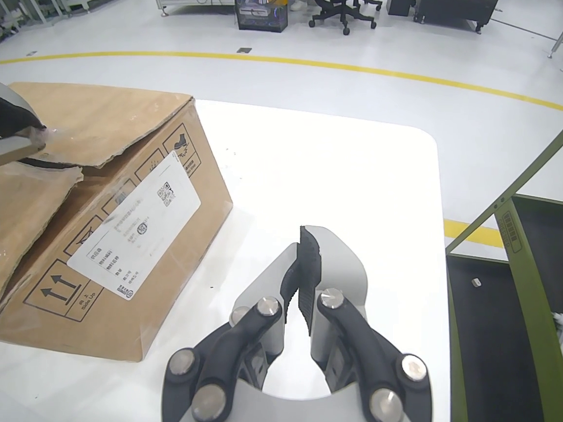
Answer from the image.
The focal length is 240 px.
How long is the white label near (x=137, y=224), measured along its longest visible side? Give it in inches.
Estimated 5.0 inches.
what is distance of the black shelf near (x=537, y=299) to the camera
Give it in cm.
Its depth is about 43.5 centimetres.
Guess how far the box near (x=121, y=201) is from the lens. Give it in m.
0.182 metres, roughly.
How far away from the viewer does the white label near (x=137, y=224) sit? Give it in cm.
I'd say 20.1 centimetres.
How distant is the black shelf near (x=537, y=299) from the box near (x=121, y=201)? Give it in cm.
Looks like 68.6 centimetres.
